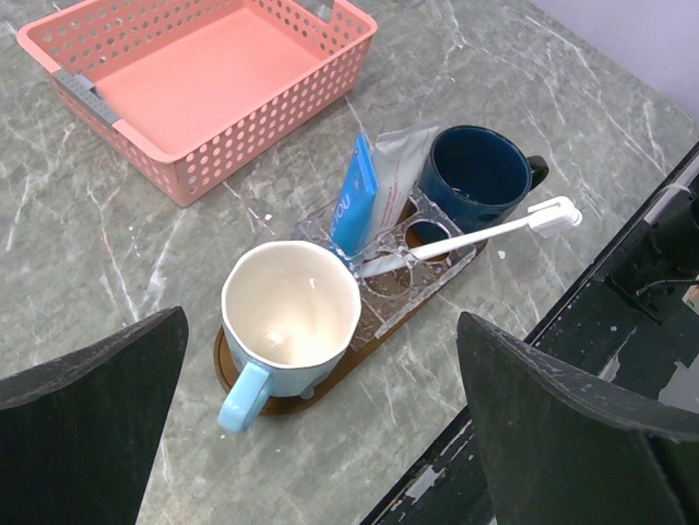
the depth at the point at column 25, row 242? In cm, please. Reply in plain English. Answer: In this image, the depth of the point at column 25, row 242 is roughly 40.9 cm.
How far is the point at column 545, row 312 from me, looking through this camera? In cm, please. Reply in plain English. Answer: The point at column 545, row 312 lies at roughly 47.3 cm from the camera.
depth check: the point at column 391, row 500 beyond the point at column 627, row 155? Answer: no
